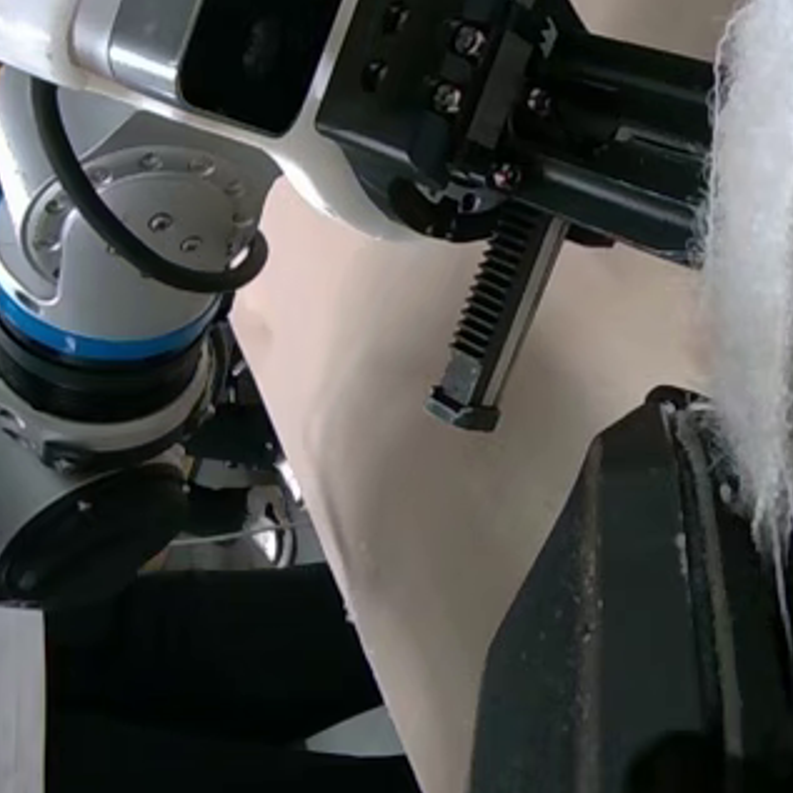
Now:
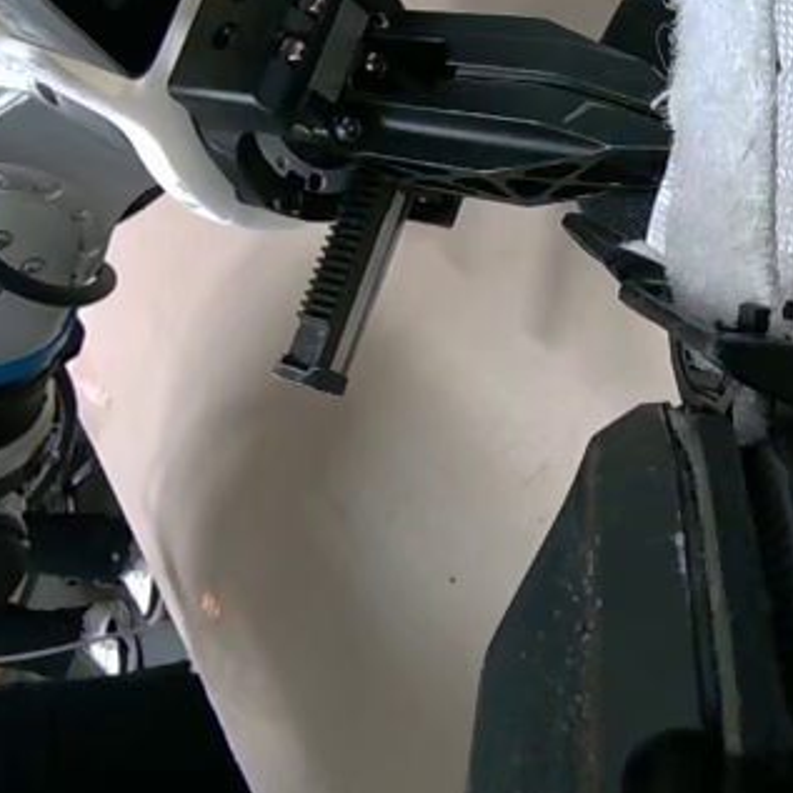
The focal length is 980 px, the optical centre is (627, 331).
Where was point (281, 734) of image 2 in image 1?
[437, 701]
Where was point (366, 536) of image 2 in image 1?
[525, 523]
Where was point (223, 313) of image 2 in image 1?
[382, 266]
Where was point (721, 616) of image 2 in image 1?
on the gripper
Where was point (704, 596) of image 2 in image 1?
on the gripper
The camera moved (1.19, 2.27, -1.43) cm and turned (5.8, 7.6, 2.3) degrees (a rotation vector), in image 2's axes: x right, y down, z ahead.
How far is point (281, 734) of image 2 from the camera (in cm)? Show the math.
Same point in image 1: (437, 701)
Lens distortion: small
Without the rotation = (437, 701) rotated by (-5.8, -7.6, -2.3) degrees = (304, 846)
Disparity in y = 846 - 734 = 112 px
Pixels from centre = 846 - 331 = 515 px
Depth = (focal length * move down - pixels from centre * move ahead) / disparity = (980 * 2.27 - 515 * (-1.43)) / 112 = (2224.6 - (-736.45)) / 112 = 2961.05 / 112 = 26.4 cm
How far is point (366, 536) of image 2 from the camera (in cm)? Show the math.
Same point in image 1: (525, 523)
Lens distortion: small
Without the rotation = (525, 523) rotated by (-5.8, -7.6, -2.3) degrees = (397, 641)
Disparity in y = 641 - 536 = 105 px
Pixels from centre = 641 - 331 = 310 px
Depth = (focal length * move down - pixels from centre * move ahead) / disparity = (980 * 2.27 - 310 * (-1.43)) / 105 = (2224.6 - (-443.3)) / 105 = 2667.9 / 105 = 25.4 cm
